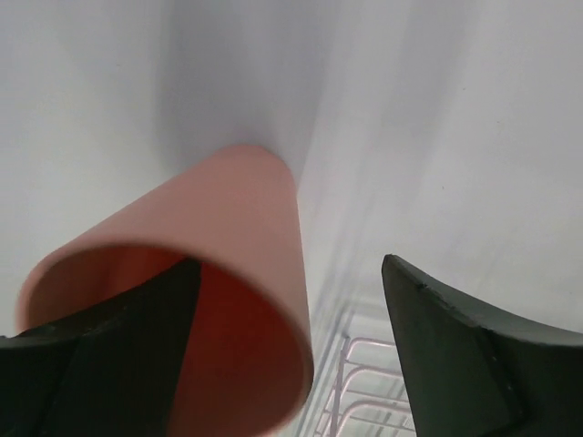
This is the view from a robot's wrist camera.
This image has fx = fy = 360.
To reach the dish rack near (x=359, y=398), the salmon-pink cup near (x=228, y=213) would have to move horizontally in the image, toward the right.
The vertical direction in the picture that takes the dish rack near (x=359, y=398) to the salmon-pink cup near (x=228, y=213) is up.
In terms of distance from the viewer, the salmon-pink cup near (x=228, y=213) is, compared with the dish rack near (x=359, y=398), closer.
